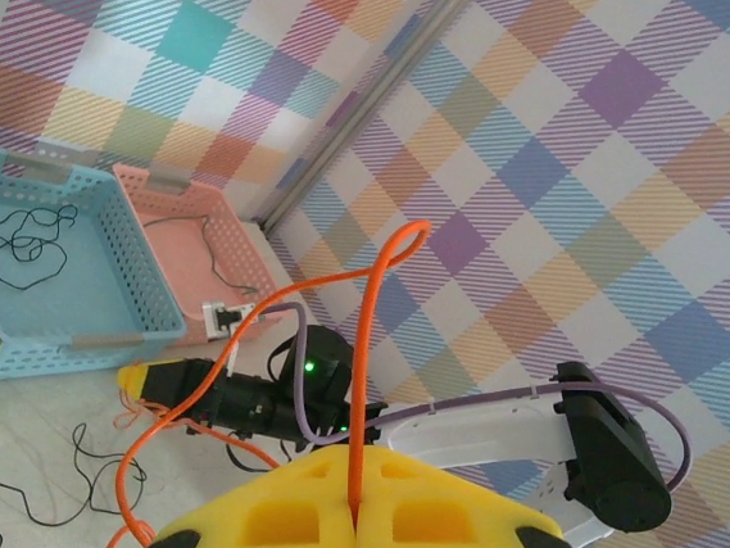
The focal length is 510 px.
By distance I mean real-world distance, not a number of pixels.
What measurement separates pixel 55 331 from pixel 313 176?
2.045ft

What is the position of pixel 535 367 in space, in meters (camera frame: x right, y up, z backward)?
(0.284, -0.156, -0.843)

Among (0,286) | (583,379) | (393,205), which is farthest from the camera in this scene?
(393,205)

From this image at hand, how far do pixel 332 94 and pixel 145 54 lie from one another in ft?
1.209

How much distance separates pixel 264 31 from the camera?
76.4cm

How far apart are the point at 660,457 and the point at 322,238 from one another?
28.29 inches

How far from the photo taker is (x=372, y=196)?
1022 mm

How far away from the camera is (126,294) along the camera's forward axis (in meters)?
0.683

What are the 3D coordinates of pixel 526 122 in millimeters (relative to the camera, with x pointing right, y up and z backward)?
(272, 255, -858)

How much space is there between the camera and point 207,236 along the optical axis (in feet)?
2.969

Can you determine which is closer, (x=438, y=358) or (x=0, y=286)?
(x=0, y=286)

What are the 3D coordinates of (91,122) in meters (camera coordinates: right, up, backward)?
(-0.393, 0.218, -0.712)

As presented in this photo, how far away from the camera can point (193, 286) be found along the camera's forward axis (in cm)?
80.2

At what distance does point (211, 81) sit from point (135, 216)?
249 millimetres

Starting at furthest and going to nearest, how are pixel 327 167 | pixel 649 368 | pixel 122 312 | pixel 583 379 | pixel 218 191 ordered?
pixel 327 167 > pixel 218 191 > pixel 649 368 > pixel 122 312 > pixel 583 379

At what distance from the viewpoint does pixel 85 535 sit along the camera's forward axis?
463mm

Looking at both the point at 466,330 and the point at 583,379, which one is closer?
the point at 583,379

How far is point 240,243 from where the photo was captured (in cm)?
86.6

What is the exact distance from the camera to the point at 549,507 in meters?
0.463

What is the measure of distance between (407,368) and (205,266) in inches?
16.55

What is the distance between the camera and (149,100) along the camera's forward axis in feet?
2.430

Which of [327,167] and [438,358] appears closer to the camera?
[438,358]

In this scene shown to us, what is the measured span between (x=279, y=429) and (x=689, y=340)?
1.970ft
